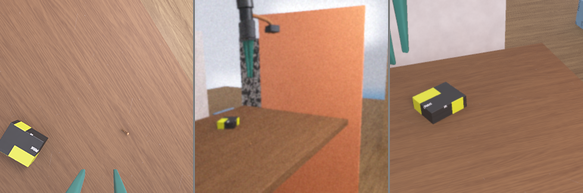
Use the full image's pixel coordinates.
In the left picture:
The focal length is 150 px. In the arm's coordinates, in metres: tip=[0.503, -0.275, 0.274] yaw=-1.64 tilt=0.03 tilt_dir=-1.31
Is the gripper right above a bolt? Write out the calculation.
Bolt: at (125, 131)
Where the gripper would land: (102, 121)
Error right in the picture: about 0.055 m
Error up in the picture: about -0.023 m
Picture right, in the arm's axes = (cos(yaw), sin(yaw)) = (cos(-1.64), sin(-1.64)) = (-0.069, -0.998)
Picture up, in the arm's axes = (-sin(yaw), cos(yaw)) = (0.998, -0.069)
Move = error right * picture right + error up * picture up = 0.055 * (-0.069, -0.998) + (-0.023) * (0.998, -0.069) = (-0.027, -0.053) m
Goal = tip + move = (0.503, -0.275) + (-0.027, -0.053) = (0.476, -0.328) m
Distance to move = sqrt((-0.027)^2 + (-0.053)^2) = 0.059 m
Lined up (within 0.02 m)? 0.059 >= 0.02, so no
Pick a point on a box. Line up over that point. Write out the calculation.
Box: at (21, 142)
Where the gripper would land: (102, 121)
Error right in the picture: about -0.181 m
Error up in the picture: about -0.041 m
Picture right, in the arm's axes = (cos(yaw), sin(yaw)) = (cos(-1.64), sin(-1.64)) = (-0.069, -0.998)
Picture up, in the arm's axes = (-sin(yaw), cos(yaw)) = (0.998, -0.069)
Move = error right * picture right + error up * picture up = -0.181 * (-0.069, -0.998) + (-0.041) * (0.998, -0.069) = (-0.028, 0.183) m
Goal = tip + move = (0.503, -0.275) + (-0.028, 0.183) = (0.475, -0.092) m
Distance to move = sqrt((-0.028)^2 + 0.183^2) = 0.185 m
Lined up to begin with (within 0.02 m)? 0.185 >= 0.02, so no
